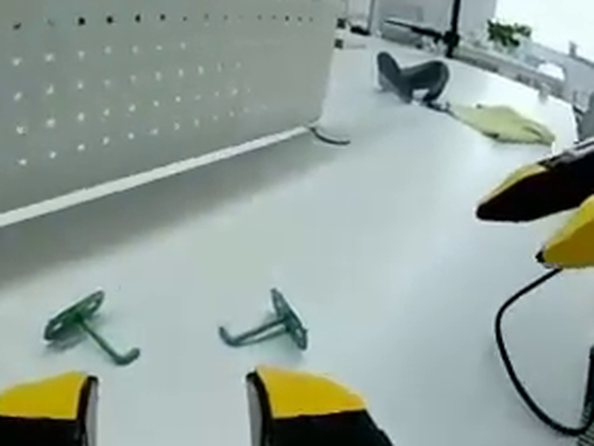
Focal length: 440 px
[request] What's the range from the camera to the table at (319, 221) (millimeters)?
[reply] Maybe 394 mm.
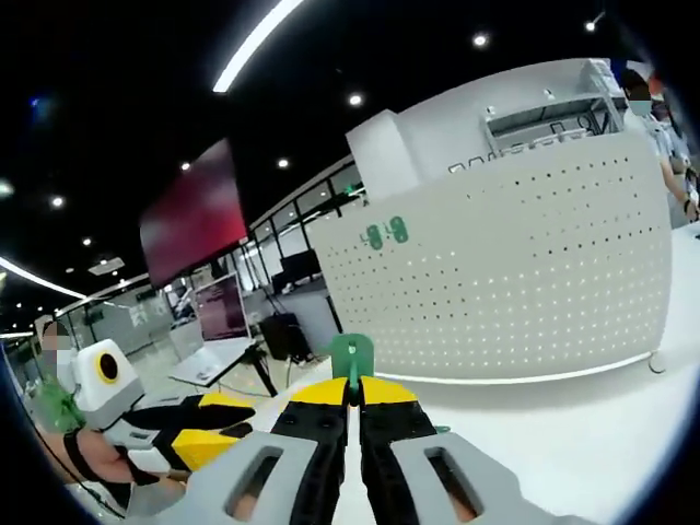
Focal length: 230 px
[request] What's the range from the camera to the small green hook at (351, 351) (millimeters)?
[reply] Maybe 130 mm.
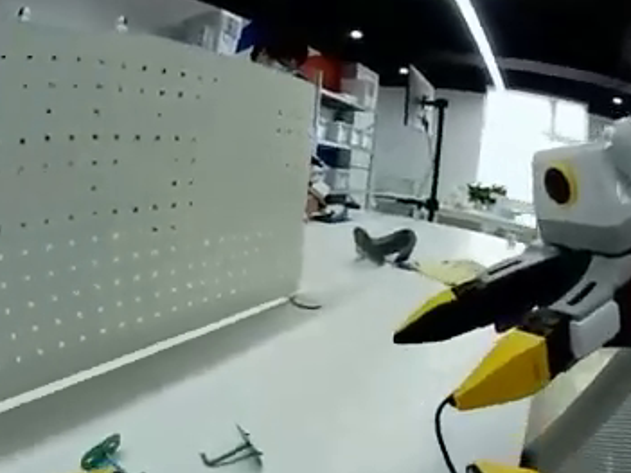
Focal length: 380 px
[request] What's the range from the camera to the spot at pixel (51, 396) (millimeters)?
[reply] Maybe 297 mm.
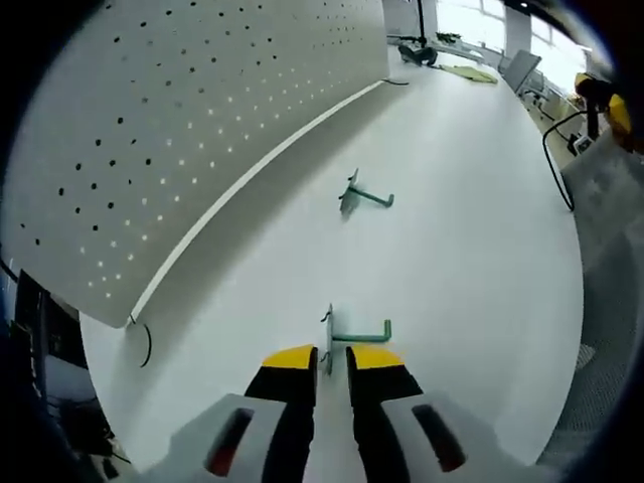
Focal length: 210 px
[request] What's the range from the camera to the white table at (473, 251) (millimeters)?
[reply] Maybe 147 mm.
